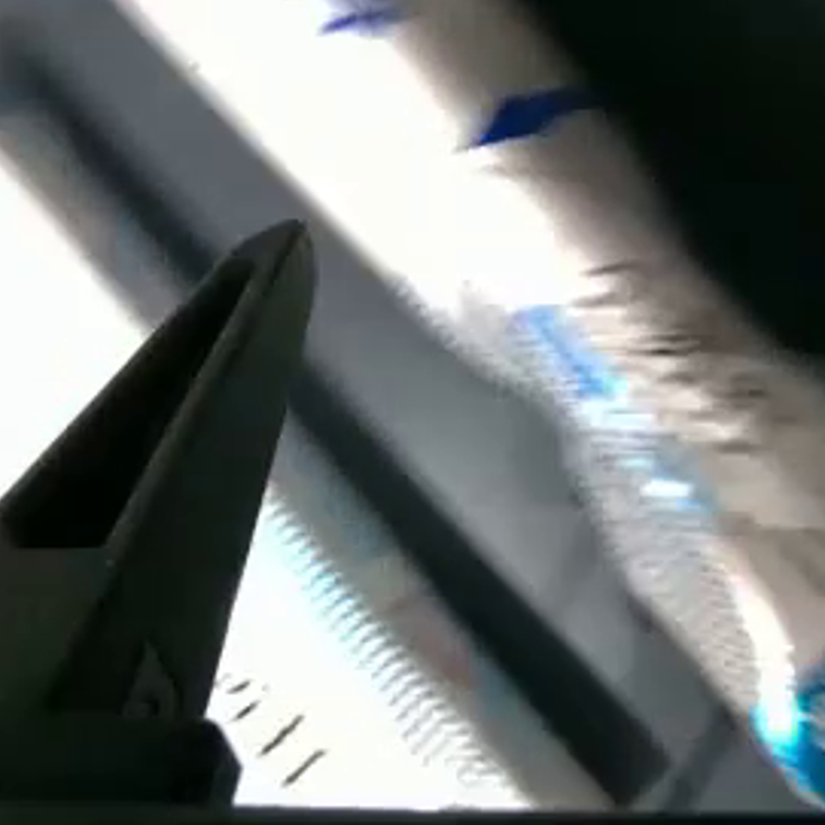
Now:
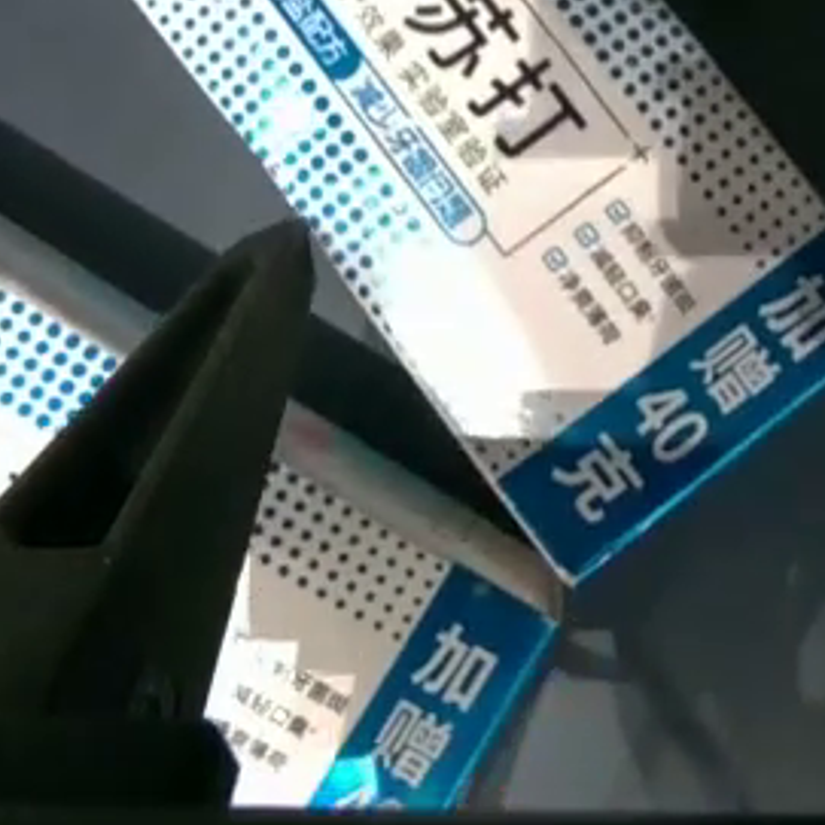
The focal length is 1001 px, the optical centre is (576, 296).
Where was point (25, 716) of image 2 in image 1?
on the gripper
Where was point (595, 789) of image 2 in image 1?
out of view
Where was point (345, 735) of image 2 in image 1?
out of view
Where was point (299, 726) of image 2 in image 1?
out of view
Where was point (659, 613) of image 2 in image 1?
out of view
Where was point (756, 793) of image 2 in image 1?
out of view
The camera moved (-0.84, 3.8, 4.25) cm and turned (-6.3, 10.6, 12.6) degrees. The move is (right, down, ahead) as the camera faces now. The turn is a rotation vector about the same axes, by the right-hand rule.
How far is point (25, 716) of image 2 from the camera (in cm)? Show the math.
Match in image 1: it moves with the camera, so can't triangulate
Depth by eye ≈ 6.5 cm
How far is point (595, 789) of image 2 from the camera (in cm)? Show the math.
Match in image 1: out of view, so can't triangulate
Depth by eye ≈ 15.9 cm
